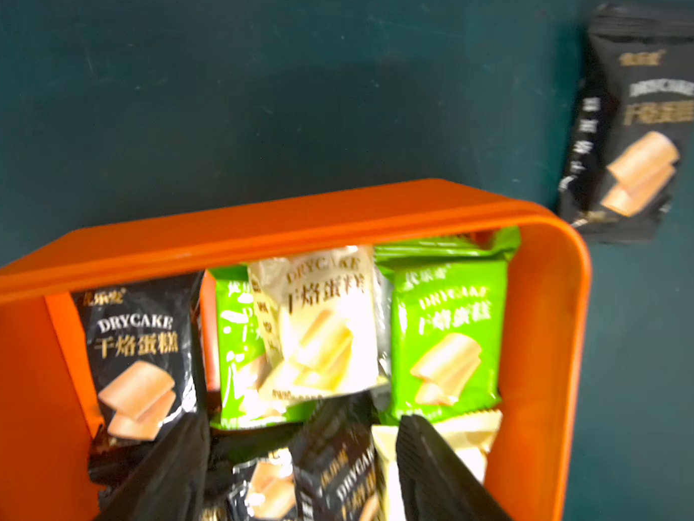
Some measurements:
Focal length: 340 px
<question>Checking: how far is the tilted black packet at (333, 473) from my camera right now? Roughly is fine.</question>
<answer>about 0.13 metres</answer>
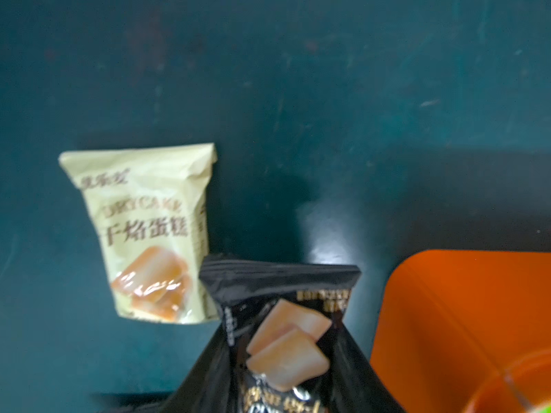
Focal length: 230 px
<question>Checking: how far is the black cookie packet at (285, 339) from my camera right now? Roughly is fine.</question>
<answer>about 0.07 metres</answer>
